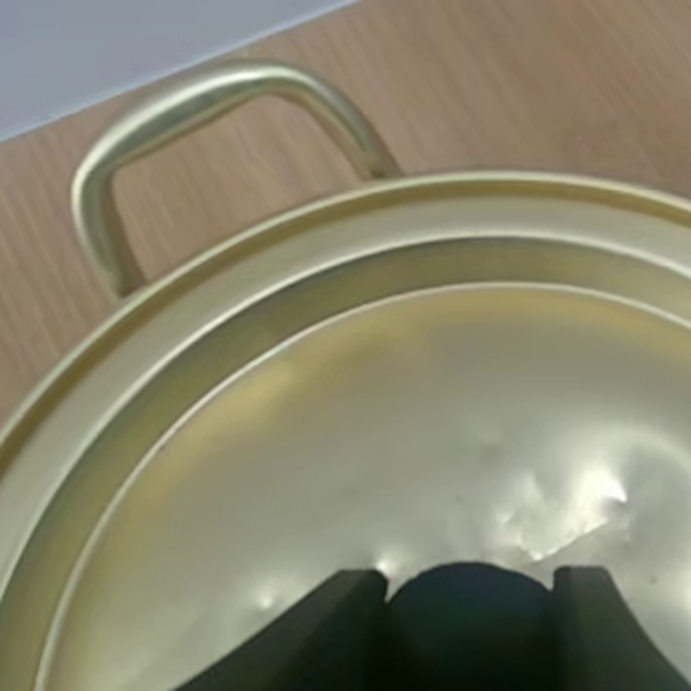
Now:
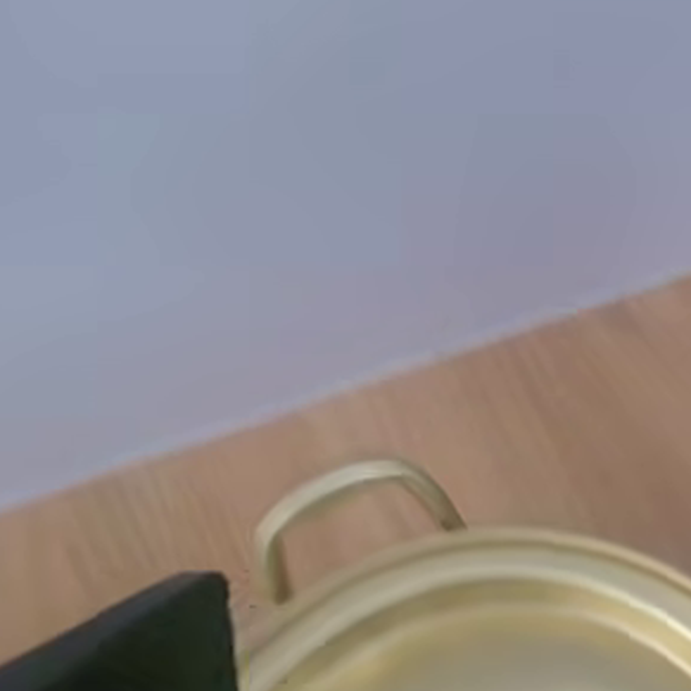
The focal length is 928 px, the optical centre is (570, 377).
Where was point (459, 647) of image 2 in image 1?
[405, 344]
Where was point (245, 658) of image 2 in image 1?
[71, 377]
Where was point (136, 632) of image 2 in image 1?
on the gripper
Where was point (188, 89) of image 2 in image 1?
out of view
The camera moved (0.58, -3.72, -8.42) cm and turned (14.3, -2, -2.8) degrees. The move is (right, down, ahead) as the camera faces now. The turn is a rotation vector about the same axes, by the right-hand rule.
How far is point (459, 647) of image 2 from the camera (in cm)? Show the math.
In image 1: (405, 344)
Lens distortion: small
With the camera's turn undone = (405, 344) rotated by (-14.3, 2, 2.8) degrees = (431, 571)
Shift in y = 571 - 647 = -76 px
Pixels from centre = 571 - 377 = 194 px
Depth = (focal length × move down - pixels from centre × move ahead) / shift = (928 × (-3.72) - 194 × (-8.42)) / (-76) = (-3452.16 - (-1633.48)) / (-76) = -1818.68 / (-76) = 23.9 cm
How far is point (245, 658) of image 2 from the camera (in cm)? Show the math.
In image 1: (71, 377)
Lens distortion: small
With the camera's turn undone = (71, 377) rotated by (-14.3, 2, 2.8) degrees = (94, 587)
Shift in x = 94 - 245 = -151 px
Pixels from centre = 94 - 570 = -476 px
Depth = (focal length × move right - pixels from centre × move ahead) / shift = (928 × 0.58 - (-476) × (-8.42)) / (-151) = (538.24 - 4007.92) / (-151) = -3469.68 / (-151) = 23.0 cm
